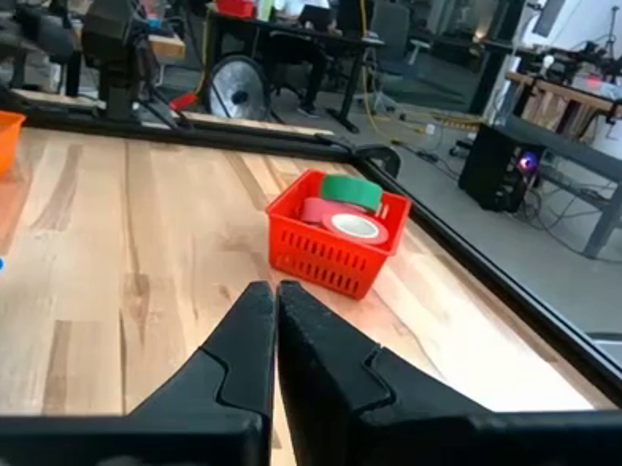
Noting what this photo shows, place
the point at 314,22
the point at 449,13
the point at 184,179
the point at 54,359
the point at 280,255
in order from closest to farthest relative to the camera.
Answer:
the point at 54,359 → the point at 280,255 → the point at 184,179 → the point at 314,22 → the point at 449,13

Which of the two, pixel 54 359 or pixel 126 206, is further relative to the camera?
pixel 126 206

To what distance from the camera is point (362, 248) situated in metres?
0.45

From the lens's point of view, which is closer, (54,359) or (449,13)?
(54,359)

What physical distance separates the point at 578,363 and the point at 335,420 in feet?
1.54

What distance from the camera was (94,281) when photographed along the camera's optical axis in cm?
38.9

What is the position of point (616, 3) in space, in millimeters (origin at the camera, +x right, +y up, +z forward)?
(2011, 1529, 3723)

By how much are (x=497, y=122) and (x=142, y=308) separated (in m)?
3.69

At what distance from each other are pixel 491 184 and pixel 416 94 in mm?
1278

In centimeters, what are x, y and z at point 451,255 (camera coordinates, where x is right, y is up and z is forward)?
(15.8, -2.6, 62.6)

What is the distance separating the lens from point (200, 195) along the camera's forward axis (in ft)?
1.95

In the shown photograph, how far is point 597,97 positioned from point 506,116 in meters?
0.69

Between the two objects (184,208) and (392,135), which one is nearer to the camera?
(184,208)

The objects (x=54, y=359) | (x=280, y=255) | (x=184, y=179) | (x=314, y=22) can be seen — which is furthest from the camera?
(x=314, y=22)

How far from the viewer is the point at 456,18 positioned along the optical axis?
4027mm

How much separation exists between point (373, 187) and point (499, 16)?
400.9 cm

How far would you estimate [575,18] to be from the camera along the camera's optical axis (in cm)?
379.3

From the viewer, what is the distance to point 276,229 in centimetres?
46.4

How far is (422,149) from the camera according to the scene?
425.8cm

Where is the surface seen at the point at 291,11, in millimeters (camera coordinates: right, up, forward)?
(-121, 1298, 3022)

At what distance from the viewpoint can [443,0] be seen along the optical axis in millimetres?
3984

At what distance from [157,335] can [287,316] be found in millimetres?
290

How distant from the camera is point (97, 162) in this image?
0.60 metres
